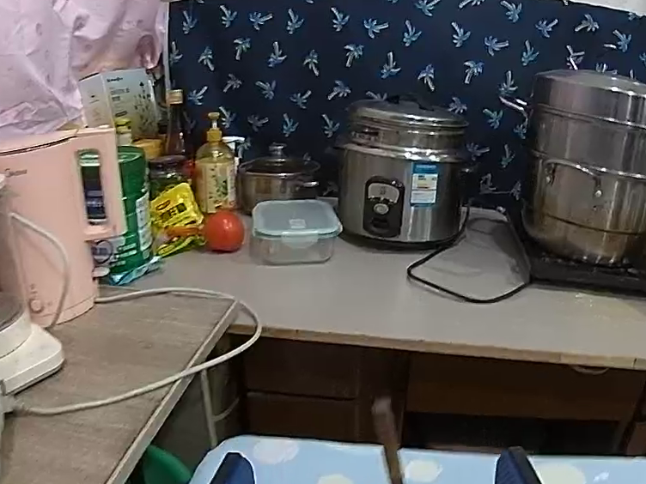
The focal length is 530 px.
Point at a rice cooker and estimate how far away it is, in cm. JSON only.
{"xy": [402, 172], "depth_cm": 90.1}
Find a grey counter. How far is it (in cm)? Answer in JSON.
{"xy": [542, 323], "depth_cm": 76.1}
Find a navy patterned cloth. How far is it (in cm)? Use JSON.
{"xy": [456, 39], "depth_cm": 102.5}
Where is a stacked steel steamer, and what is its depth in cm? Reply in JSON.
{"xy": [605, 162], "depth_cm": 77.9}
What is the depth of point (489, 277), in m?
0.897
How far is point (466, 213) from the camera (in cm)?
121.6
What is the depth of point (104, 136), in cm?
58.8
